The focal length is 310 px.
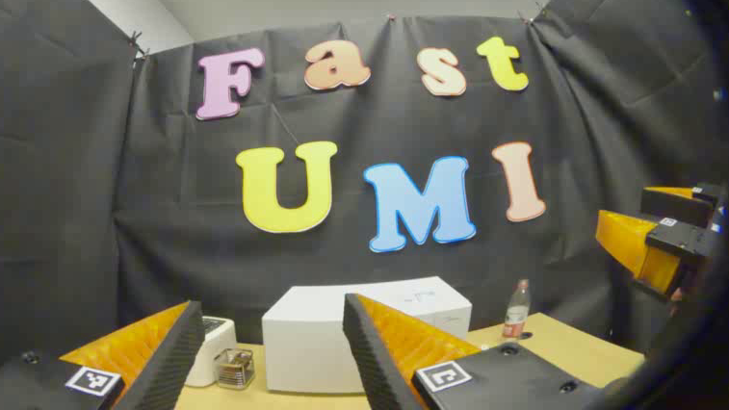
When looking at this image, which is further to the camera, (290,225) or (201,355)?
(290,225)

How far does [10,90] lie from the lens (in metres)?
0.364

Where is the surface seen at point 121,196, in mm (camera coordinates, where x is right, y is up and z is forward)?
(-917, 4, 914)

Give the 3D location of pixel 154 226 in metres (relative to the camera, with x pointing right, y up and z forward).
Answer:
(-0.741, -0.116, 0.922)

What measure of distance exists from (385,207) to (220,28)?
112.73 inches

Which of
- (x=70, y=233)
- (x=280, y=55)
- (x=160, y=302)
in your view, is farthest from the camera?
(x=280, y=55)

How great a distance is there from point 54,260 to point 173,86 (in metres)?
0.968

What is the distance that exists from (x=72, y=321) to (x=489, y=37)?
211.4cm

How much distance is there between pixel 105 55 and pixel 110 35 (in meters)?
0.143

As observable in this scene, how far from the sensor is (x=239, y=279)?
952mm

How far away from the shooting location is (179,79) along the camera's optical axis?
1.053 meters

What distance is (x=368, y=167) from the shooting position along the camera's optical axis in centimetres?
105.5

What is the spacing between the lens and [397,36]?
1158mm

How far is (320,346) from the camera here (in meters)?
0.613

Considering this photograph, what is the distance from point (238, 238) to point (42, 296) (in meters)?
0.705

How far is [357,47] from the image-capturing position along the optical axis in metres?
1.118

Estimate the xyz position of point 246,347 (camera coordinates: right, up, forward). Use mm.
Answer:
(-349, -568, 890)

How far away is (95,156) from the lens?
78.3 centimetres

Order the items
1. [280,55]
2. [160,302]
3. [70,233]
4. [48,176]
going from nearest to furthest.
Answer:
[48,176], [70,233], [160,302], [280,55]

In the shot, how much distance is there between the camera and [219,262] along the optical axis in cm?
95.0

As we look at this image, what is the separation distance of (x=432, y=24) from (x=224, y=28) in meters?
2.412

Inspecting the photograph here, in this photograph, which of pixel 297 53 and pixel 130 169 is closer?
pixel 130 169
